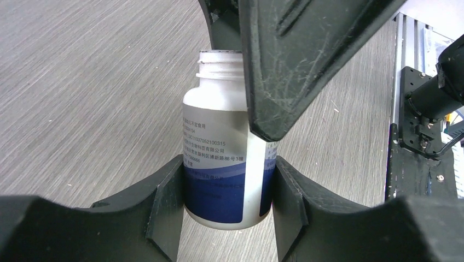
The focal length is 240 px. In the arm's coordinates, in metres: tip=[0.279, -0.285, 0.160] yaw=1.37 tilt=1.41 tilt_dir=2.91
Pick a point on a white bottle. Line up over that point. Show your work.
White bottle: pixel (226, 158)
Going straight down, the gripper lands at: (226, 160)
Gap right in the image ≈ -0.006 m
Gap up in the image ≈ -0.017 m
Image right, in the arm's axes = (cos(yaw), sin(yaw)) = (cos(1.37), sin(1.37)) = (0.199, 0.980)
Image up, in the arm's axes = (-sin(yaw), cos(yaw)) = (-0.980, 0.199)
Move = gap right · image right + gap up · image up = -0.006 · (0.199, 0.980) + (-0.017) · (-0.980, 0.199) = (0.015, -0.009) m
New position = tip + move = (0.279, -0.285) + (0.015, -0.009) = (0.294, -0.294) m
Distance to move = √(0.015² + (-0.009)²) = 0.017 m
Lined up before the move (within 0.02 m)? 0.017 < 0.02, so yes
